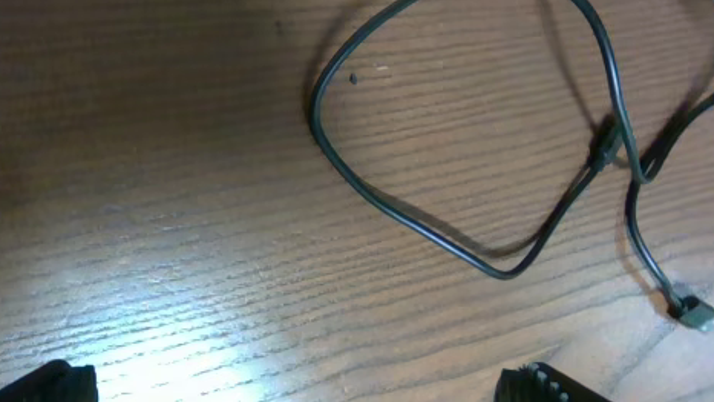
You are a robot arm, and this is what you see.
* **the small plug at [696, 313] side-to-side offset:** right: 8 inches
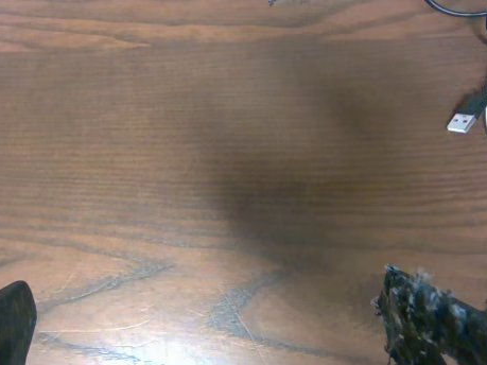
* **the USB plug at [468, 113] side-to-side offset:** right: 8 inches
